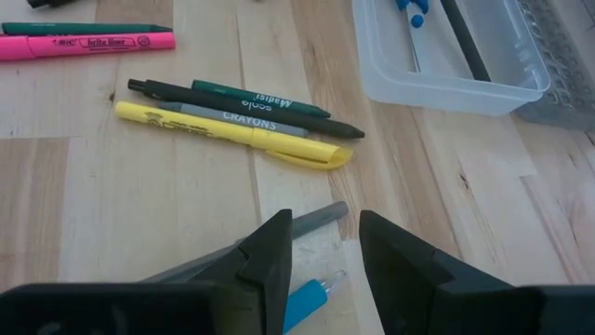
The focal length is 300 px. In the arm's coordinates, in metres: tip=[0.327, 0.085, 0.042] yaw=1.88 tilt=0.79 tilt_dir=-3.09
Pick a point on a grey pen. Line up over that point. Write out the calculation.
Grey pen: pixel (307, 221)
Spot straight below the gripper: (291, 246)
Offset right in the picture ≈ 0.009 m
Offset up in the picture ≈ 0.014 m
Picture right, in the arm's axes = (cos(yaw), sin(yaw)) = (cos(1.88), sin(1.88)) = (-0.304, 0.953)
Picture up, in the arm's axes = (-sin(yaw), cos(yaw)) = (-0.953, -0.304)
Move = offset right × picture right + offset up × picture up = 0.009 × (-0.304, 0.953) + 0.014 × (-0.953, -0.304) = (-0.016, 0.004) m
New position = tip + move = (0.327, 0.085) + (-0.016, 0.004) = (0.311, 0.089) m
Distance to move = √((-0.016)² + 0.004²) = 0.016 m
Lined up to begin with (within 0.02 m)? 0.016 < 0.02, so yes
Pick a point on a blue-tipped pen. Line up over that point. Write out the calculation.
Blue-tipped pen: pixel (307, 300)
Spot straight below the gripper: (291, 246)
Offset right in the picture ≈ 0.006 m
Offset up in the picture ≈ -0.026 m
Picture right, in the arm's axes = (cos(yaw), sin(yaw)) = (cos(1.88), sin(1.88)) = (-0.304, 0.953)
Picture up, in the arm's axes = (-sin(yaw), cos(yaw)) = (-0.953, -0.304)
Move = offset right × picture right + offset up × picture up = 0.006 × (-0.304, 0.953) + (-0.026) × (-0.953, -0.304) = (0.023, 0.014) m
New position = tip + move = (0.327, 0.085) + (0.023, 0.014) = (0.350, 0.099) m
Distance to move = √(0.023² + 0.014²) = 0.027 m
Lined up to begin with (within 0.02 m)? 0.027 ≥ 0.02, so no
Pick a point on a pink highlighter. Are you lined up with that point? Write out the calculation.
Pink highlighter: pixel (88, 42)
Spot straight below the gripper: (291, 246)
Offset right in the picture ≈ -0.122 m
Offset up in the picture ≈ 0.109 m
Picture right, in the arm's axes = (cos(yaw), sin(yaw)) = (cos(1.88), sin(1.88)) = (-0.304, 0.953)
Picture up, in the arm's axes = (-sin(yaw), cos(yaw)) = (-0.953, -0.304)
Move = offset right × picture right + offset up × picture up = -0.122 × (-0.304, 0.953) + 0.109 × (-0.953, -0.304) = (-0.067, -0.149) m
New position = tip + move = (0.327, 0.085) + (-0.067, -0.149) = (0.260, -0.064) m
Distance to move = √((-0.067)² + (-0.149)²) = 0.163 m
Lined up (within 0.02 m)? 0.163 ≥ 0.02, so no
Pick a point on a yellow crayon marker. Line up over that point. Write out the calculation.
Yellow crayon marker: pixel (228, 133)
Spot straight below the gripper: (291, 246)
Offset right in the picture ≈ -0.039 m
Offset up in the picture ≈ 0.061 m
Picture right, in the arm's axes = (cos(yaw), sin(yaw)) = (cos(1.88), sin(1.88)) = (-0.304, 0.953)
Picture up, in the arm's axes = (-sin(yaw), cos(yaw)) = (-0.953, -0.304)
Move = offset right × picture right + offset up × picture up = -0.039 × (-0.304, 0.953) + 0.061 × (-0.953, -0.304) = (-0.046, -0.056) m
New position = tip + move = (0.327, 0.085) + (-0.046, -0.056) = (0.281, 0.029) m
Distance to move = √((-0.046)² + (-0.056)²) = 0.072 m
Lined up to begin with (within 0.02 m)? 0.072 ≥ 0.02, so no
